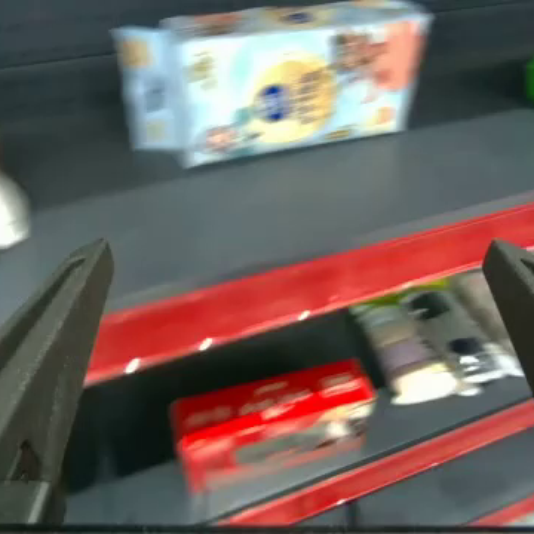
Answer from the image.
Could you tell me how long the red box located at (257, 427) is in the real world? A rough figure will do. Say it as you would aloud. -> twenty-five centimetres
Tell me the distance from the viewpoint to the red box located at (257, 427). A rough figure will do. Say it as you would aloud. -> fifty-nine centimetres
